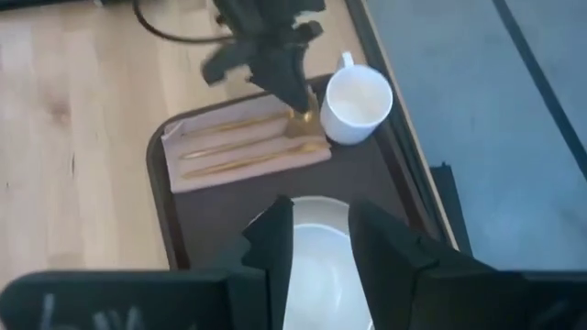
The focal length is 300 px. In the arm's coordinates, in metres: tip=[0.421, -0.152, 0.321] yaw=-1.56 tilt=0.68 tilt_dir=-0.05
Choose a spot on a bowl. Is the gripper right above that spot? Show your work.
Bowl: at (316, 247)
Going straight down, the gripper lands at: (288, 249)
Gap right in the picture ≈ 0.035 m
Gap up in the picture ≈ 0.003 m
Picture right, in the arm's axes = (cos(yaw), sin(yaw)) = (cos(-1.56), sin(-1.56)) = (0.011, -1.000)
Picture up, in the arm's axes = (-sin(yaw), cos(yaw)) = (1.000, 0.011)
Move = gap right × picture right + gap up × picture up = 0.035 × (0.011, -1.000) + 0.003 × (1.000, 0.011) = (0.003, -0.035) m
Goal = tip + move = (0.421, -0.152) + (0.003, -0.035) = (0.424, -0.187) m
Distance to move = √(0.003² + (-0.035)²) = 0.035 m
Lined up (within 0.02 m)? 0.035 ≥ 0.02, so no
